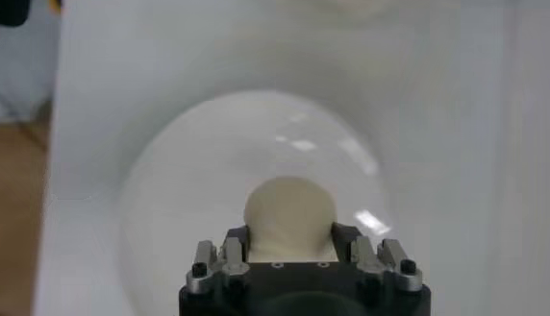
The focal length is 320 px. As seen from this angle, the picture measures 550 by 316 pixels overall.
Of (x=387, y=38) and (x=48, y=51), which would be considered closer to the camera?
(x=387, y=38)

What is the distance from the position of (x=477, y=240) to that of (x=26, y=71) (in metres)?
1.00

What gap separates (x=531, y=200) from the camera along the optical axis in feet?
1.44

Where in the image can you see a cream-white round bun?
[290, 215]

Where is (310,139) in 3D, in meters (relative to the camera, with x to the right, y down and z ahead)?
(0.041, -0.021, 0.369)

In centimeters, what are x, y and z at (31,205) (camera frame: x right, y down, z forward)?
(-75.4, 14.6, 97.7)

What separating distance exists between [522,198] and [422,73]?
0.24m

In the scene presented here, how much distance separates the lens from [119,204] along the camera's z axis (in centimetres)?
32.7

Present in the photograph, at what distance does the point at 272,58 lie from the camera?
365mm

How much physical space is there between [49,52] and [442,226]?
35.94 inches

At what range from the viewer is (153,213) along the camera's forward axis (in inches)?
12.87

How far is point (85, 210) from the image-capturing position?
1.045ft

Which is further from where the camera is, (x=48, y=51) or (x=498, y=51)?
(x=48, y=51)

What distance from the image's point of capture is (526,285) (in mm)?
434

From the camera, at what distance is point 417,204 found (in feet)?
1.38

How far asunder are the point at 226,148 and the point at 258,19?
15.1cm

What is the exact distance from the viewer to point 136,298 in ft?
1.06

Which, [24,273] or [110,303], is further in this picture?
[24,273]
